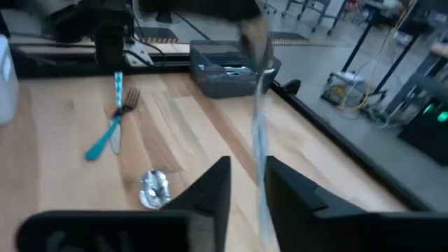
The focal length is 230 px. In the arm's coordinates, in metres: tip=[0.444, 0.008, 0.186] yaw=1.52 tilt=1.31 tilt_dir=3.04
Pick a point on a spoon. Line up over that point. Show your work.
Spoon: pixel (155, 189)
Spot straight below the gripper: below the image
Offset right in the image ≈ -0.071 m
Offset up in the image ≈ 0.106 m
Image right, in the arm's axes = (cos(yaw), sin(yaw)) = (cos(1.52), sin(1.52)) = (0.051, 0.999)
Image up, in the arm's axes = (-sin(yaw), cos(yaw)) = (-0.999, 0.051)
Move = offset right × image right + offset up × image up = -0.071 × (0.051, 0.999) + 0.106 × (-0.999, 0.051) = (-0.110, -0.066) m
Target = tip + move = (0.444, 0.008) + (-0.110, -0.066) = (0.334, -0.058) m
Length of the move = √((-0.110)² + (-0.066)²) = 0.128 m
Lined up already (within 0.02 m)? 0.128 ≥ 0.02, so no
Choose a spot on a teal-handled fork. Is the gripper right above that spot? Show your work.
Teal-handled fork: pixel (116, 120)
Spot straight below the gripper: below the image
Offset right in the image ≈ -0.170 m
Offset up in the image ≈ 0.239 m
Image right, in the arm's axes = (cos(yaw), sin(yaw)) = (cos(1.52), sin(1.52)) = (0.051, 0.999)
Image up, in the arm's axes = (-sin(yaw), cos(yaw)) = (-0.999, 0.051)
Move = offset right × image right + offset up × image up = -0.170 × (0.051, 0.999) + 0.239 × (-0.999, 0.051) = (-0.247, -0.158) m
Target = tip + move = (0.444, 0.008) + (-0.247, -0.158) = (0.197, -0.150) m
Length of the move = √((-0.247)² + (-0.158)²) = 0.293 m
Lined up (within 0.02 m)? 0.293 ≥ 0.02, so no
